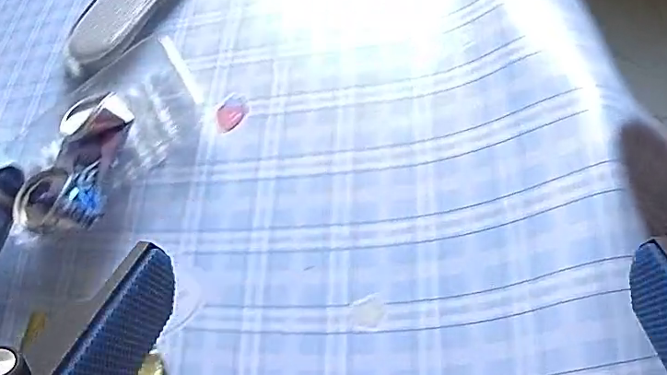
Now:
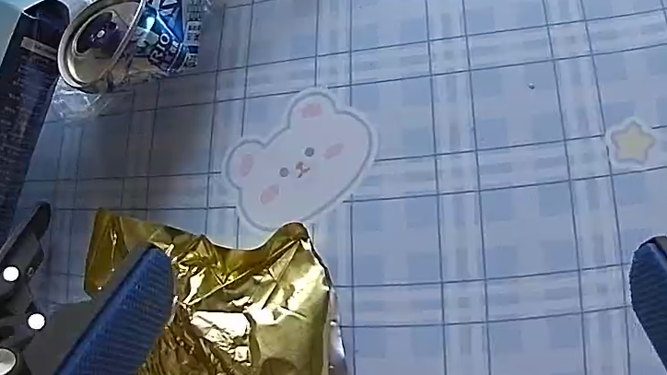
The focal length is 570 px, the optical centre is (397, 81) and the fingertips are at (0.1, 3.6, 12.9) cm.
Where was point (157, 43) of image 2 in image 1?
[76, 209]
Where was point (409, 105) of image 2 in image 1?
[230, 271]
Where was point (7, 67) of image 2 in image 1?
out of view
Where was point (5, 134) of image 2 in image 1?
out of view
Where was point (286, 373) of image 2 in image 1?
out of view
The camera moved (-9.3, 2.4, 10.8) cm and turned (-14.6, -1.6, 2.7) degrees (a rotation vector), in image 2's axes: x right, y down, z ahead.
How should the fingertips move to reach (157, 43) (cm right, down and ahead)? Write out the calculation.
In image 1: (76, 209)
Lens distortion: too large to triangulate
Depth by eye ≈ 23.0 cm
Right of the camera ≈ -10.4 cm
Down from the camera ≈ -1.6 cm
From the fingertips = (right, down, depth) - fingertips = (-10.4, -1.6, 23.0) - (0.1, 3.6, 12.9) = (-10.5, -5.2, 10.1) cm
If I closed now, would that point be between the fingertips? no
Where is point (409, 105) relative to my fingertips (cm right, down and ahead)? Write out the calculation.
In image 1: (230, 271)
Lens distortion: too large to triangulate
Depth by eye ≈ 23.4 cm
Right of the camera = (x - centre x) · depth / focal length = (409 - 397) · 23.4 / 570 = 0.5 cm
Down from the camera = (y - centre y) · depth / focal length = (105 - 81) · 23.4 / 570 = 1.0 cm
From the fingertips = (right, down, depth) - fingertips = (0.5, 1.0, 23.4) - (0.1, 3.6, 12.9) = (0.4, -2.6, 10.5) cm
If I closed now, would that point be between the fingertips? no
